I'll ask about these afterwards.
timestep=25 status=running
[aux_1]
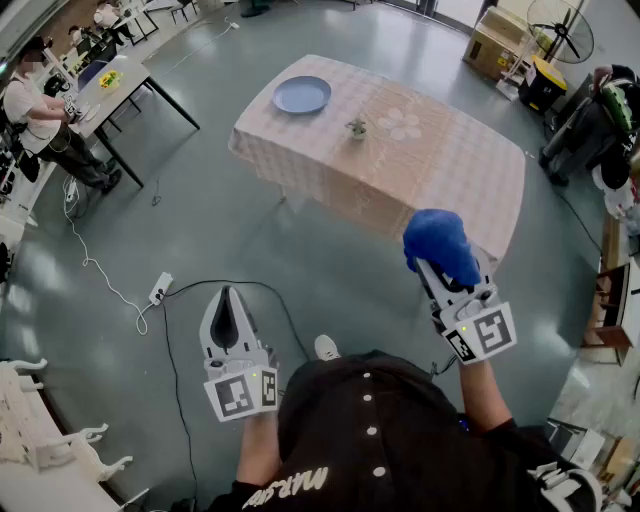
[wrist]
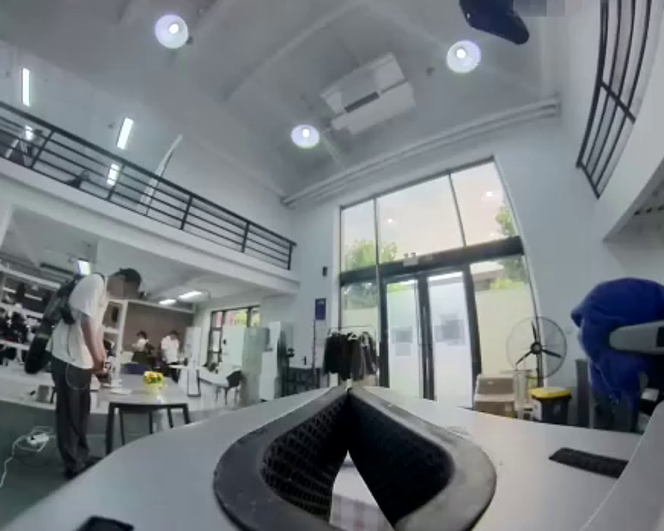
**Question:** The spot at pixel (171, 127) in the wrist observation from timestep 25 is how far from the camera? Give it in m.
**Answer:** 3.49

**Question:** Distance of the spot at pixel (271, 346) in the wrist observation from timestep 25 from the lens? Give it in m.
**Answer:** 4.61

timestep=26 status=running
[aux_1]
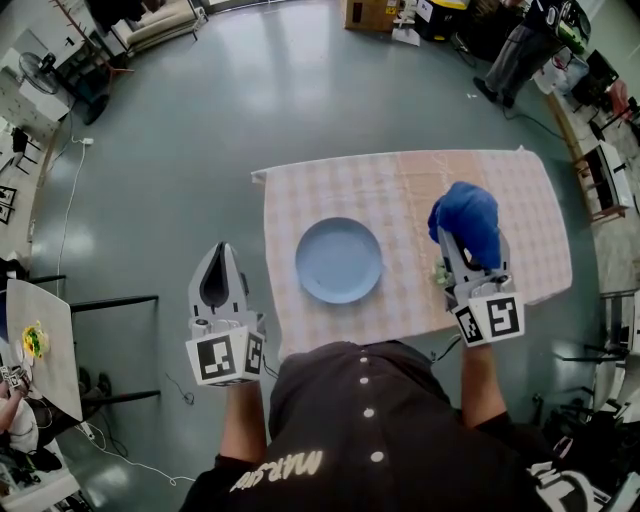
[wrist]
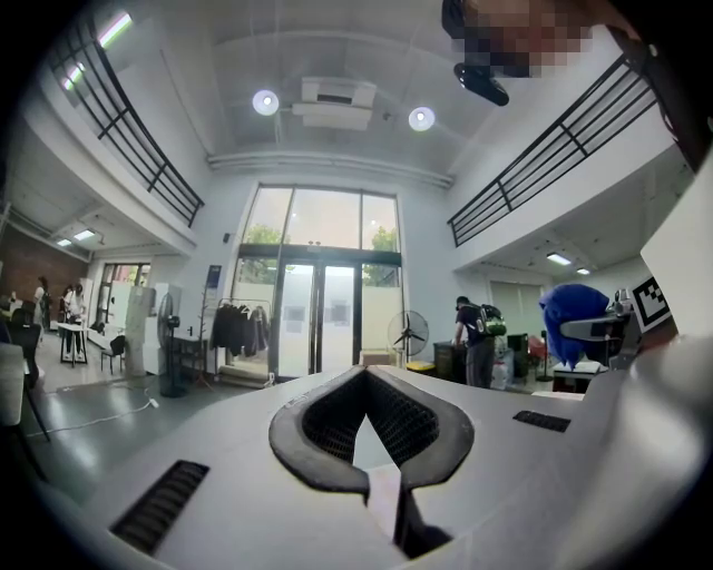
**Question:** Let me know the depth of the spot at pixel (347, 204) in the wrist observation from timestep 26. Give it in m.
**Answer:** 3.77

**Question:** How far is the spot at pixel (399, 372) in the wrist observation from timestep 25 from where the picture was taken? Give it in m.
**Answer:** 3.58

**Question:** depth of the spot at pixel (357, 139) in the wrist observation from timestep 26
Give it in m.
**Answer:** 3.51

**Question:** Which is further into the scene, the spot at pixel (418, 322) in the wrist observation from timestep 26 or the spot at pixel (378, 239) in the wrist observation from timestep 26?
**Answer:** spot at pixel (378, 239) in the wrist observation from timestep 26

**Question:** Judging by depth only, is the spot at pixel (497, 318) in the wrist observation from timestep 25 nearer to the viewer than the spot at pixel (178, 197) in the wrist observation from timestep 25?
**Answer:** yes

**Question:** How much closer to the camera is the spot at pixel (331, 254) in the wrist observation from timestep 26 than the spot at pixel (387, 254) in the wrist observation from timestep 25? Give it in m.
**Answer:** 1.05

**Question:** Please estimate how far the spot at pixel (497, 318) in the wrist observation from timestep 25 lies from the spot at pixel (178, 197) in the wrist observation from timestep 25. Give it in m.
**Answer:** 5.58

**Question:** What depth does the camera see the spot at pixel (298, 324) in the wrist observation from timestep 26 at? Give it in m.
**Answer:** 2.96

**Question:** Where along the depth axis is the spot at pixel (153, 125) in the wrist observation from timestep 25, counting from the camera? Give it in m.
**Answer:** 3.27

